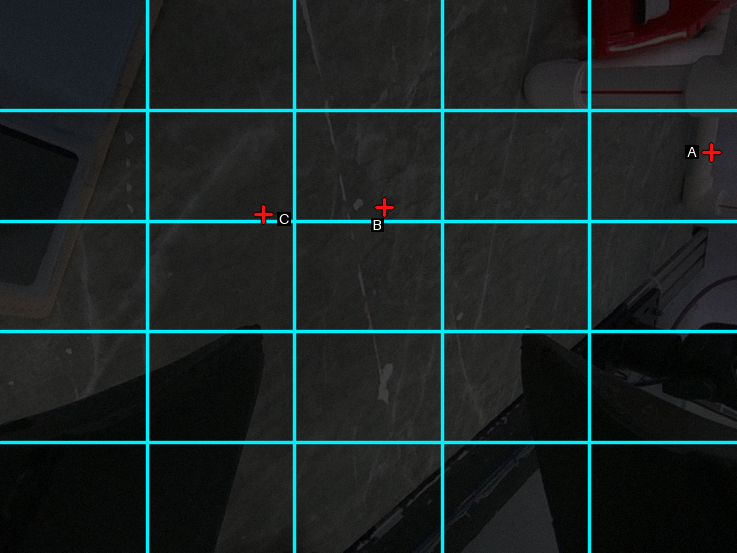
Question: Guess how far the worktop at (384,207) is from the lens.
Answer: 12.5 inches

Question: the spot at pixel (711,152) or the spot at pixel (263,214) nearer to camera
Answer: the spot at pixel (263,214)

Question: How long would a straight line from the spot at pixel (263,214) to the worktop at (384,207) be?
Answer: 3.3 inches

